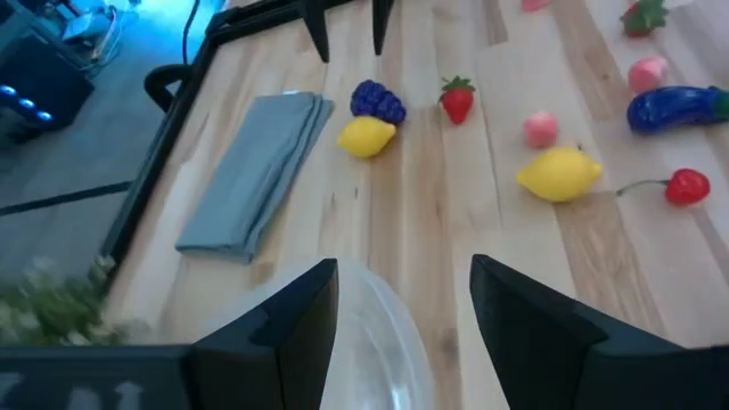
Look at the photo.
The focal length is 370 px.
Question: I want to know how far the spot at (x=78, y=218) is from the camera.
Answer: The camera is 205.9 centimetres from the spot at (x=78, y=218).

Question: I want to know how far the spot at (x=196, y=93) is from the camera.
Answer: The camera is 62.1 centimetres from the spot at (x=196, y=93).

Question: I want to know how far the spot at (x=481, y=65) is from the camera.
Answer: The camera is 43.5 centimetres from the spot at (x=481, y=65).

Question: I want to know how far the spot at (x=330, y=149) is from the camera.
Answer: The camera is 44.2 centimetres from the spot at (x=330, y=149).

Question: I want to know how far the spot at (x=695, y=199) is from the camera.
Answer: The camera is 26.9 centimetres from the spot at (x=695, y=199).

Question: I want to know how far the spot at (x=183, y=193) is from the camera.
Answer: The camera is 48.9 centimetres from the spot at (x=183, y=193).

